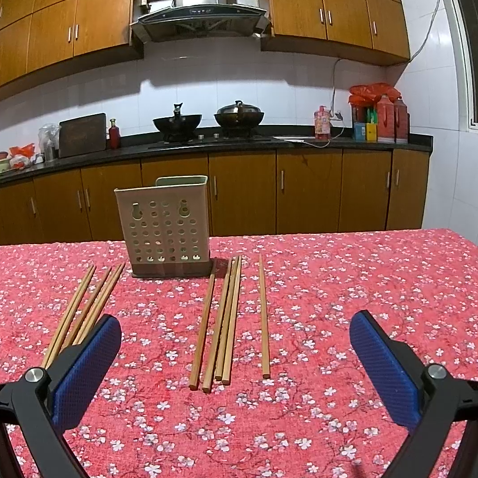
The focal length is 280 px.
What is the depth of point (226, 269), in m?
0.44
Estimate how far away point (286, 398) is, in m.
0.21
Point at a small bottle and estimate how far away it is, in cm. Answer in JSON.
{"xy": [114, 132], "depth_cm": 177.7}
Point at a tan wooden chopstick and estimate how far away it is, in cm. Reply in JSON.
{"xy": [210, 287], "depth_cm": 37.8}
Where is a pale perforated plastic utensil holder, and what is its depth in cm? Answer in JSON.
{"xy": [163, 218], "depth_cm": 38.0}
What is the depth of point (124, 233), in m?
0.39
